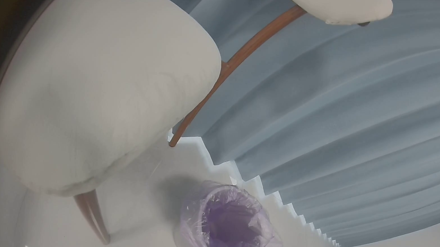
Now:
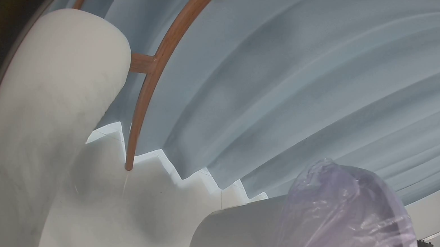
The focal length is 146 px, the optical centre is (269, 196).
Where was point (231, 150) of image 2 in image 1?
[258, 148]
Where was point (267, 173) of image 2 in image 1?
[284, 174]
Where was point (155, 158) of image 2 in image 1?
[194, 143]
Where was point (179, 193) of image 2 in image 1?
[208, 176]
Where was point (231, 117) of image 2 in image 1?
[267, 120]
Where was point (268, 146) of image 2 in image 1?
[290, 149]
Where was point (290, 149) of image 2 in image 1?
[307, 156]
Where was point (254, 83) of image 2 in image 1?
[288, 98]
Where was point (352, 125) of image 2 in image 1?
[361, 142]
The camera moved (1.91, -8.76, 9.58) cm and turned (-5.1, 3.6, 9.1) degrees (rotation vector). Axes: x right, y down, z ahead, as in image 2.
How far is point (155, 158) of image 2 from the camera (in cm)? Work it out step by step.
Same point in image 1: (194, 143)
Lens distortion: too large to triangulate
Estimated depth: about 47.2 cm
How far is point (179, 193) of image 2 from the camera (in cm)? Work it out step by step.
Same point in image 1: (208, 176)
Lens distortion: too large to triangulate
Estimated depth: about 51.8 cm
